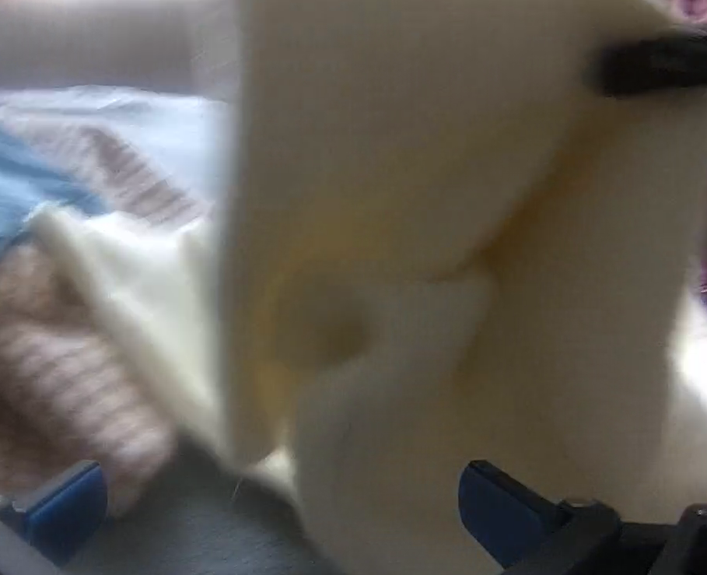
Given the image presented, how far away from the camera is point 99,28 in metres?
1.23

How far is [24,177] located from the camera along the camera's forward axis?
31.9cm

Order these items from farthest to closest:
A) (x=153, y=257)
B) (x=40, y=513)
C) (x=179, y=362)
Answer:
(x=153, y=257) → (x=179, y=362) → (x=40, y=513)

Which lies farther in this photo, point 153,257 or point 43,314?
point 153,257

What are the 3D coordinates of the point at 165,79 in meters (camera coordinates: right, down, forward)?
(-0.451, -0.521, 1.327)

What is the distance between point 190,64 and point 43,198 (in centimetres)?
116.0

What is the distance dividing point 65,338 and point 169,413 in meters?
0.06

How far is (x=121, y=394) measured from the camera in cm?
21.8

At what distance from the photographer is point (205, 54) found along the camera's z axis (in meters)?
1.33

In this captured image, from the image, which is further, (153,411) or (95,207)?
(95,207)

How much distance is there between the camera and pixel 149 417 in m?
0.22

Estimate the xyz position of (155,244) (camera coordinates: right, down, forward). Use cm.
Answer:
(-11.3, -2.6, 32.3)

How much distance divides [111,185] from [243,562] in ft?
0.93

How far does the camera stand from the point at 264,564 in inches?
8.02

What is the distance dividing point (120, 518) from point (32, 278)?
0.375 feet

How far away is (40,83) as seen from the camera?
4.077 feet

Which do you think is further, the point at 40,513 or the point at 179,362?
the point at 179,362

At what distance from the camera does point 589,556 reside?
3.10 inches

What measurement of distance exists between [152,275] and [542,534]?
0.770 feet

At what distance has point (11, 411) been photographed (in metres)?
0.21

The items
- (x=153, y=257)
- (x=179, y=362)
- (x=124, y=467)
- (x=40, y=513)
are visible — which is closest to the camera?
(x=40, y=513)

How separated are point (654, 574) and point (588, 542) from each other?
1.4 centimetres

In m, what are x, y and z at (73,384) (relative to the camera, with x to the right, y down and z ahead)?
(-0.109, 0.037, 0.208)
